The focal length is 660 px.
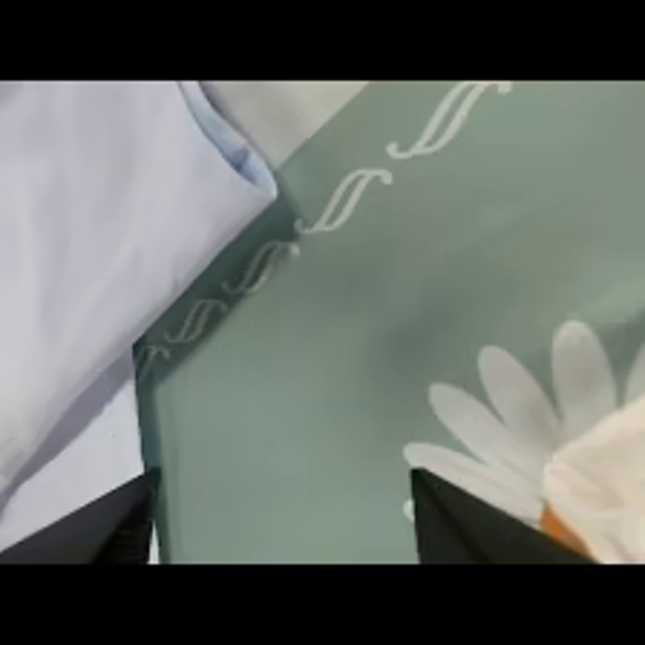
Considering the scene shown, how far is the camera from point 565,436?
18.2cm

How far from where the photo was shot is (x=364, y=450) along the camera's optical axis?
0.725ft

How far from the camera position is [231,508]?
10.52 inches

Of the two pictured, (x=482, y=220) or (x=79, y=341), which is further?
(x=79, y=341)

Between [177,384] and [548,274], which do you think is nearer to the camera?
[548,274]

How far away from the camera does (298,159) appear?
0.191 m

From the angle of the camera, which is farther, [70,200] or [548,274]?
[70,200]

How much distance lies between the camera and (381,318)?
0.645ft

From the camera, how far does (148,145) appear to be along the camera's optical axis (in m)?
0.215

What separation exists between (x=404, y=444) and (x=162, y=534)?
13.1cm

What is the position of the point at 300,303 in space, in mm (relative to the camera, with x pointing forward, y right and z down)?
(209, 7, -17)

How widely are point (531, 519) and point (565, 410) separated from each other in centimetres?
3.7

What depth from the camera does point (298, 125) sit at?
0.187 metres

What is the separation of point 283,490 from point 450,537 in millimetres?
94

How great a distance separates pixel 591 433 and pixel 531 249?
5.3 cm

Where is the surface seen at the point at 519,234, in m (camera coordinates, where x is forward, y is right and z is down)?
(0.167, 0.061, -0.031)

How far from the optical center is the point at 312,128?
185 mm

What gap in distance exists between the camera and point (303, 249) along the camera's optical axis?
201mm

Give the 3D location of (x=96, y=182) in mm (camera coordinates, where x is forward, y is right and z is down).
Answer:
(233, -65, -62)

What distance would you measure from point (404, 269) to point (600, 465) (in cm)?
7.3

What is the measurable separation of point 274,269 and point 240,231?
1.6 centimetres
